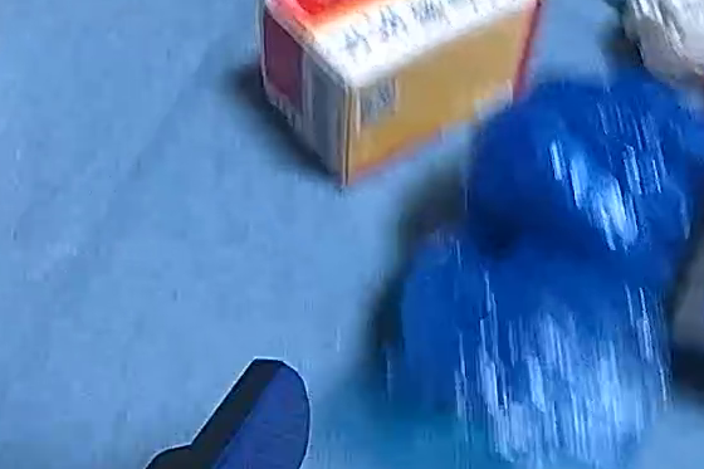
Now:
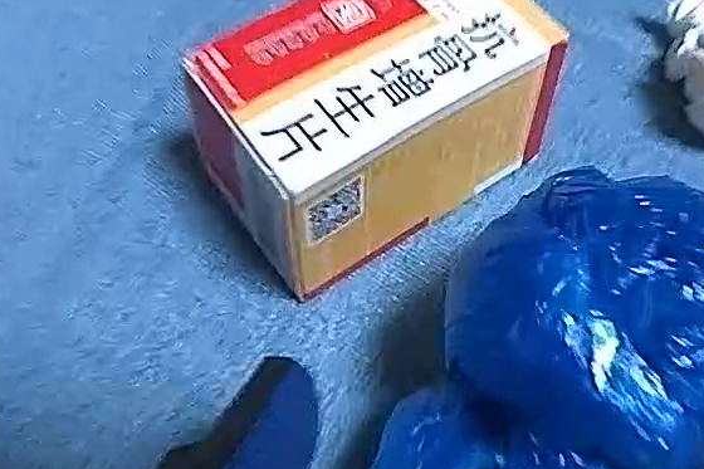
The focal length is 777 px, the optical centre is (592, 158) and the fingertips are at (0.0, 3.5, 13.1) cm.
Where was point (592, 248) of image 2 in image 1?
[570, 117]
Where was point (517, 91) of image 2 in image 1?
[510, 27]
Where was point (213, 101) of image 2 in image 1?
[282, 24]
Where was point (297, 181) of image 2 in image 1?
[354, 71]
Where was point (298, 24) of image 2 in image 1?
out of view
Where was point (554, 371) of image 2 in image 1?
[545, 192]
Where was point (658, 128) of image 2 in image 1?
[620, 74]
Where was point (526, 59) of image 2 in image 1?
[517, 2]
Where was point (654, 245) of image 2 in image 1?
[615, 115]
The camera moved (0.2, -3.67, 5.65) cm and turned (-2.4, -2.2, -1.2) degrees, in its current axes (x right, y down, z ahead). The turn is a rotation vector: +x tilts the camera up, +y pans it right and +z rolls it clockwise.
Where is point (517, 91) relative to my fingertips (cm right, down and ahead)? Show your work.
Same point in image 1: (510, 27)
Lens distortion: small
With the camera's turn undone = (510, 27) rotated by (2.4, 2.2, 1.2) degrees = (543, -8)
Disparity in y = -8 − 91 = -99 px
Pixels from centre = -8 − 158 = -166 px
Depth = (focal length × move down − pixels from centre × move ahead) ÷ disparity = (777 × (-3.67) − (-166) × 5.65) ÷ (-99) = (-2851.59 − (-937.9)) ÷ (-99) = -1913.69 ÷ (-99) = 19.3 cm
Right of the camera = (x − centre x) × depth ÷ focal length = (517 − 592) × 19.3 ÷ 777 = -1.9 cm
Down from the camera = (y − centre y) × depth ÷ focal length = (91 − 158) × 19.3 ÷ 777 = -1.7 cm
Offset = (right, down, depth) − fingertips = (-1.9, -1.7, 19.3) − (0.0, 3.5, 13.1) = (-1.9, -5.2, 6.2) cm
Between the fingers? no
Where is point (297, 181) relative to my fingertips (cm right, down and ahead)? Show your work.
Same point in image 1: (354, 71)
Lens distortion: large, but it mostly cancels out here
With the camera's turn undone = (354, 71) rotated by (2.4, 2.2, 1.2) degrees = (387, 34)
Disparity in y = 34 − 181 = -147 px
Pixels from centre = 34 − 158 = -124 px
Depth = (focal length × move down − pixels from centre × move ahead) ÷ disparity = (777 × (-3.67) − (-124) × 5.65) ÷ (-147) = (-2851.59 − (-700.6)) ÷ (-147) = -2150.99 ÷ (-147) = 14.6 cm
Right of the camera ≈ -5.9 cm
Down from the camera ≈ 0.5 cm
Offset = (right, down, depth) − fingertips = (-5.9, 0.5, 14.6) − (0.0, 3.5, 13.1) = (-5.9, -3.0, 1.5) cm
Between the fingers? no
